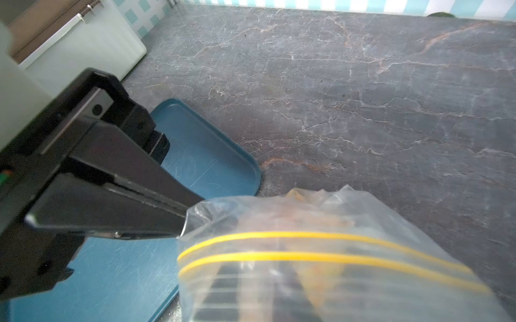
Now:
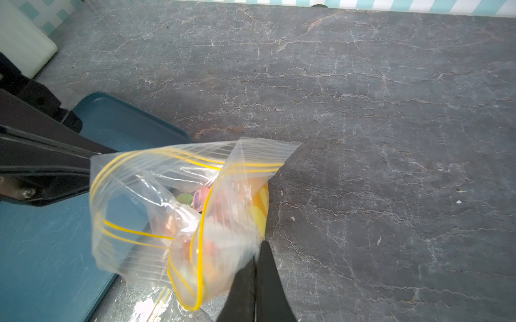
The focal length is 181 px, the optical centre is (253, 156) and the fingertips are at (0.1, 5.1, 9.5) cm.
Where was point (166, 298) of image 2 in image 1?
out of view
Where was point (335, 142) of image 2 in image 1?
[470, 222]
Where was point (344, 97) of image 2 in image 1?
[489, 153]
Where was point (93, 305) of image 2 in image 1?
out of view
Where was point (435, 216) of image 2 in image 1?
out of view
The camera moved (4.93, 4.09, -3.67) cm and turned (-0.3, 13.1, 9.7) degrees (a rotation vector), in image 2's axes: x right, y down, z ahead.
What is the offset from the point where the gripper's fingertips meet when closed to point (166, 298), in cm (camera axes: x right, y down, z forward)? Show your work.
In image 1: out of view, so can't triangulate
Estimated depth ≈ 19.6 cm
Right of the camera ≈ -9.4 cm
Down from the camera ≈ 14.4 cm
Offset = (right, down, depth) - fingertips = (-9.4, 14.4, 19.6) - (0.1, 5.1, 9.5) = (-9.5, 9.3, 10.1) cm
Between the fingers? no
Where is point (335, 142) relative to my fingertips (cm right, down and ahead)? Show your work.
In image 1: (470, 222)
Lens distortion: small
Without the rotation = (470, 222) rotated by (0.3, -13.1, -9.7) degrees = (395, 181)
Parallax in x = 395 - 335 = 60 px
Pixels from centre = 395 - 253 = 142 px
Depth = (focal length · move right - pixels from centre · move ahead) / parallax = (181 · 4.93 - 142 · (-3.67)) / 60 = (892.33 - (-521.14)) / 60 = 1413.47 / 60 = 23.6 cm
Right of the camera ≈ 10.7 cm
Down from the camera ≈ -1.6 cm
Offset = (right, down, depth) - fingertips = (10.7, -1.6, 23.6) - (0.1, 5.1, 9.5) = (10.6, -6.7, 14.1) cm
Between the fingers? no
